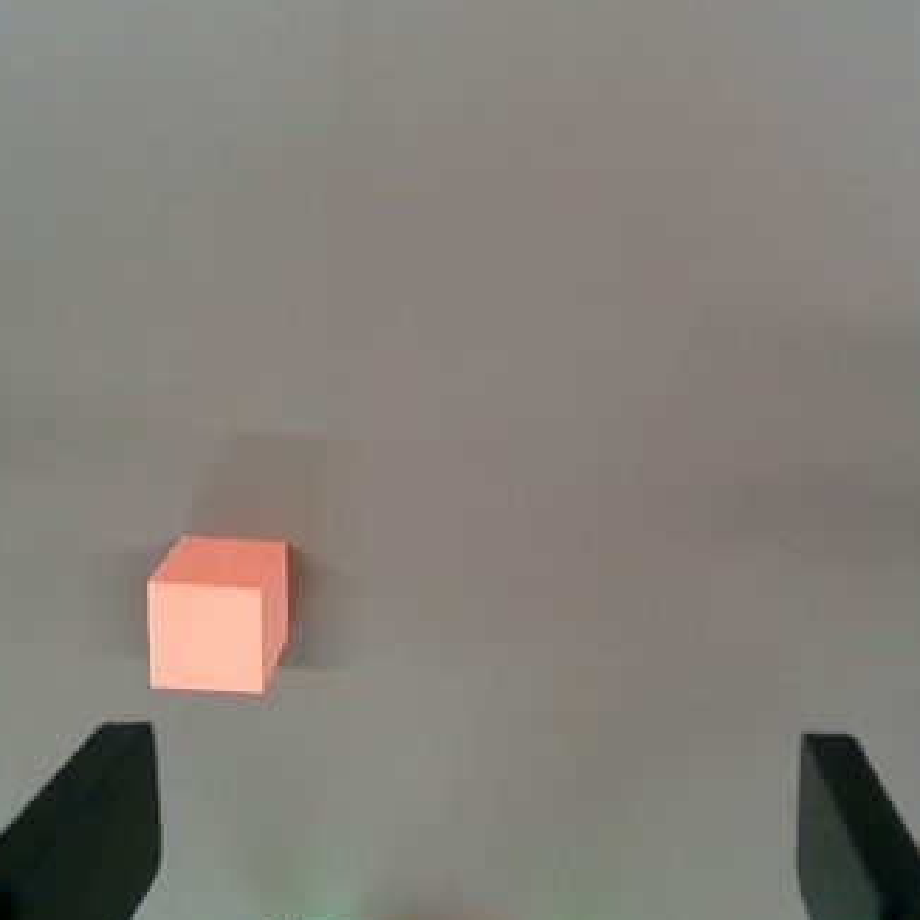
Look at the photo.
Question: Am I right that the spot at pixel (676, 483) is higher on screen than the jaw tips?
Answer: Yes.

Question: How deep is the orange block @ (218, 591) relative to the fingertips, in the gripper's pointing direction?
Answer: Approximately 398 mm.

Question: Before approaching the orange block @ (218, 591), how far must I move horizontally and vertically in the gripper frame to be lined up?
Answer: Left 164 mm, then down 111 mm.

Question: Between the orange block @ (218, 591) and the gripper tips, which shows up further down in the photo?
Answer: The gripper tips.

